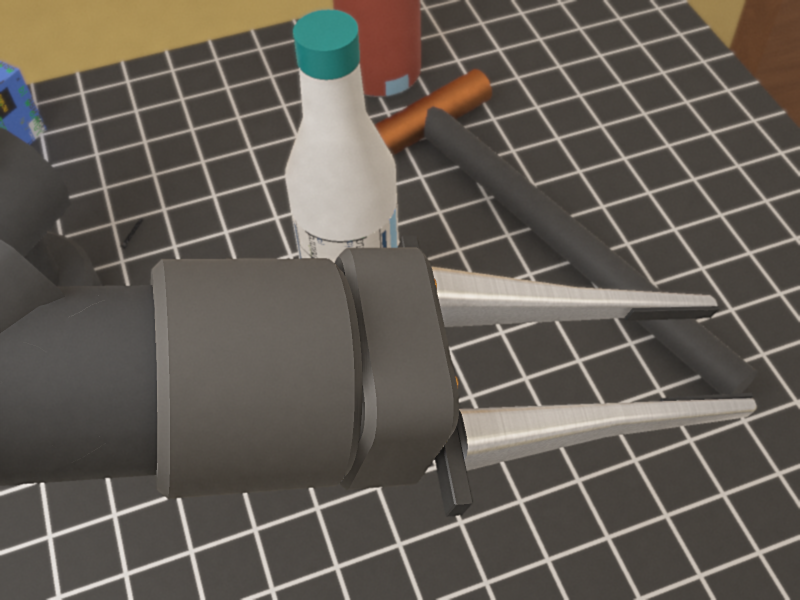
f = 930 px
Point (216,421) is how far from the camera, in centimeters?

24.9 cm

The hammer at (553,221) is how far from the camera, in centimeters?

62.7 cm

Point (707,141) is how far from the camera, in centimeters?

70.2 cm

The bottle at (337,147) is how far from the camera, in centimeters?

46.4 cm

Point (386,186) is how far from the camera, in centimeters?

49.1 cm

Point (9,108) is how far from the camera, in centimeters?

68.2 cm

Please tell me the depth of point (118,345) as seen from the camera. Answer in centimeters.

25.0 cm

